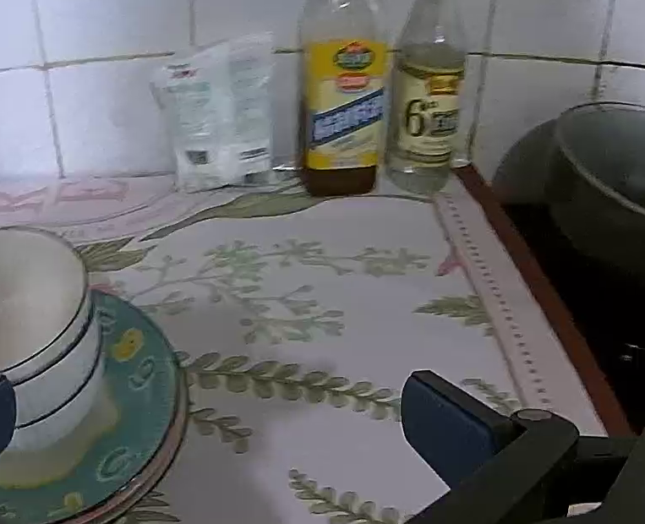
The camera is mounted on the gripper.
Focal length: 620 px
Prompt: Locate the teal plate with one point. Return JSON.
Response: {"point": [144, 396]}

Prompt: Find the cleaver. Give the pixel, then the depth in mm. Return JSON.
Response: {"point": null, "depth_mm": null}

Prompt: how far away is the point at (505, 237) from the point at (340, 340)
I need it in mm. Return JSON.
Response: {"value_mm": 223}

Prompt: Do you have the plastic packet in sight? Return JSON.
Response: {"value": true}

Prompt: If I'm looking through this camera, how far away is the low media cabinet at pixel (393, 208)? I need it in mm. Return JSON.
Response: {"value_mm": null}

